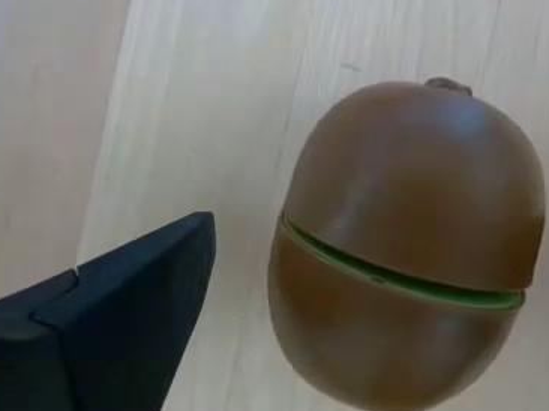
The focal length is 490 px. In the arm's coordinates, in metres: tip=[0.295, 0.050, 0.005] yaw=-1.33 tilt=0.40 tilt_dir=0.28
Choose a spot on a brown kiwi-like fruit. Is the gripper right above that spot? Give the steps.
Brown kiwi-like fruit: pixel (405, 246)
Where the gripper would land: (389, 239)
Offset right in the image: about 0.001 m
Offset up in the image: about 0.003 m
Image right, in the arm's axes = (cos(yaw), sin(yaw)) = (cos(-1.33), sin(-1.33)) = (0.238, -0.971)
Image up, in the arm's axes = (-sin(yaw), cos(yaw)) = (0.971, 0.238)
Move = offset right * image right + offset up * image up = 0.001 * (0.238, -0.971) + 0.003 * (0.971, 0.238) = (0.003, 0.000) m
Goal = tip + move = (0.295, 0.050) + (0.003, 0.000) = (0.298, 0.050) m
Length of the move = sqrt(0.003^2 + 0.000^2) = 0.003 m
Lined up (within 0.02 m)? 0.003 < 0.02, so yes
